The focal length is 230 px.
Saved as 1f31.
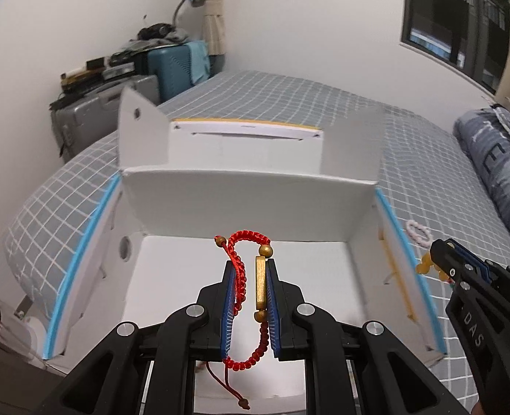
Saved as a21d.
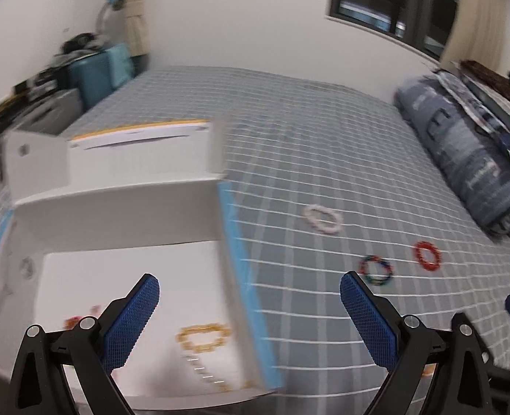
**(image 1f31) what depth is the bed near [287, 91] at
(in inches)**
37.5 in

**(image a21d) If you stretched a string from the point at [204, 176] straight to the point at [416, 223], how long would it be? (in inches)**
18.8 in

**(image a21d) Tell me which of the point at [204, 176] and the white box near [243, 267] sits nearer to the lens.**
The white box near [243, 267]

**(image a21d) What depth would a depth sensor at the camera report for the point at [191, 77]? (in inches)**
36.7 in

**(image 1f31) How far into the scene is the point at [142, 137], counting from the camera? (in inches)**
12.0 in

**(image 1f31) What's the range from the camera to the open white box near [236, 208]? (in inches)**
11.3 in

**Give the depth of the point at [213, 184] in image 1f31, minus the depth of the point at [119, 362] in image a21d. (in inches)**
8.0 in

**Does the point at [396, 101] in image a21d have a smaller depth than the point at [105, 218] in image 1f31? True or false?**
False

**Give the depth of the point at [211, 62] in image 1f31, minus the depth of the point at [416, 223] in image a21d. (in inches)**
27.0 in

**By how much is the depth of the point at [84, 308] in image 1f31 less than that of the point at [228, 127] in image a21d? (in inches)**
19.8 in

